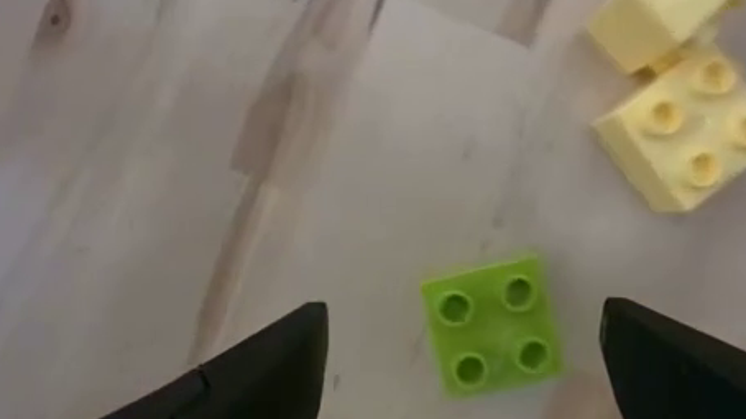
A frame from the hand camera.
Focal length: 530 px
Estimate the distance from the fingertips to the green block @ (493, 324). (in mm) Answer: 25 mm
